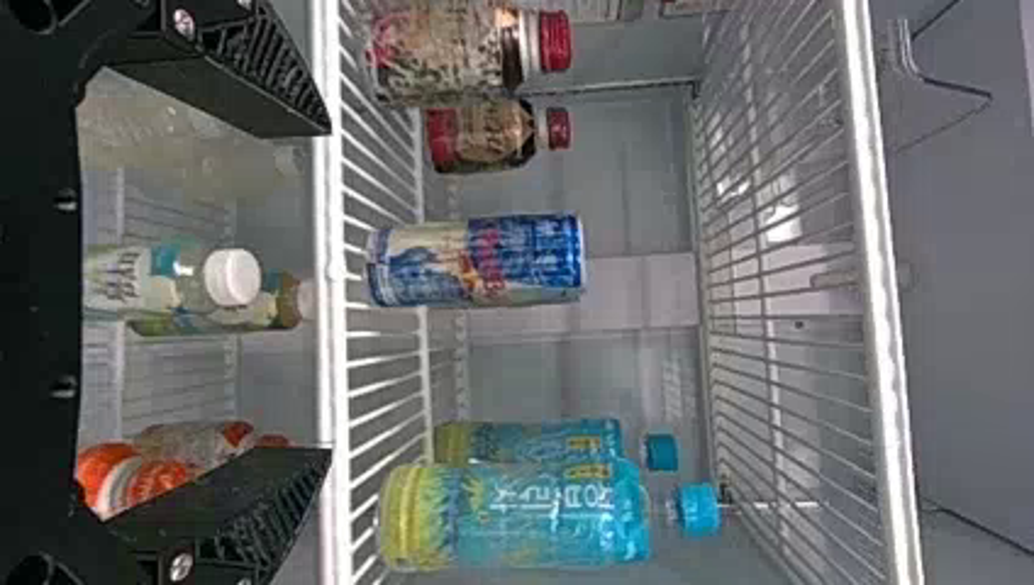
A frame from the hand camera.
Quick check: width of the can at (x=488, y=262) in centimeters? No need to be exact. Format: JSON -> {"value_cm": 5}
Give an estimate of the overall length of the can at (x=488, y=262). Use centimeters. No need to be exact. Format: JSON -> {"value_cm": 13}
Which one is closer to the lens, the red-capped bottle at (x=486, y=137) or the can at (x=488, y=262), in this image? Format: JSON -> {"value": "can"}
what's the real distance the lid at (x=230, y=264) to the red-capped bottle at (x=486, y=137)
Use centimeters. No need to be exact. Format: JSON -> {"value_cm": 23}
